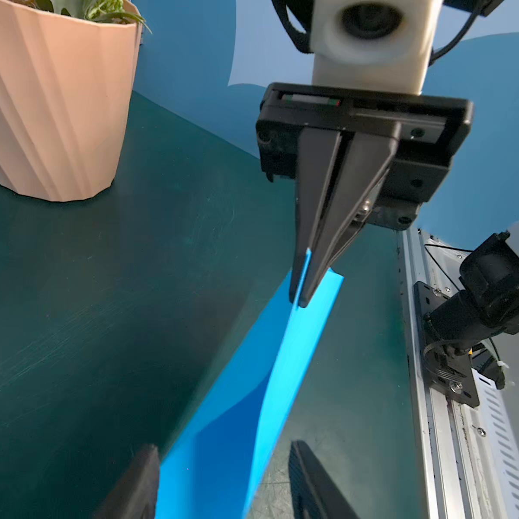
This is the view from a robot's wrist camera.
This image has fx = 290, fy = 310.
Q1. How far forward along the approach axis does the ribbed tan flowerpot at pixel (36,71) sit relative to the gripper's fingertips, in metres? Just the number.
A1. 0.224

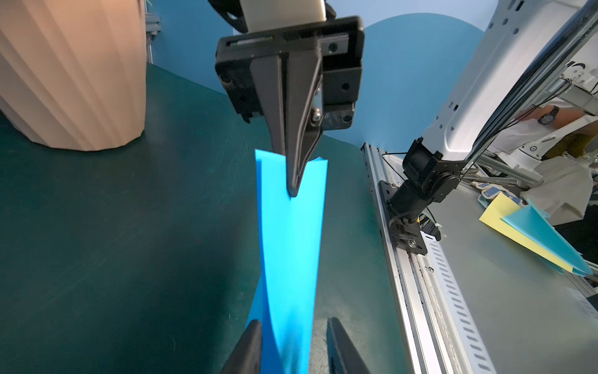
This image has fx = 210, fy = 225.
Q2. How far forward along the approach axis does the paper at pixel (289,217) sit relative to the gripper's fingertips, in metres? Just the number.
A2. 0.036

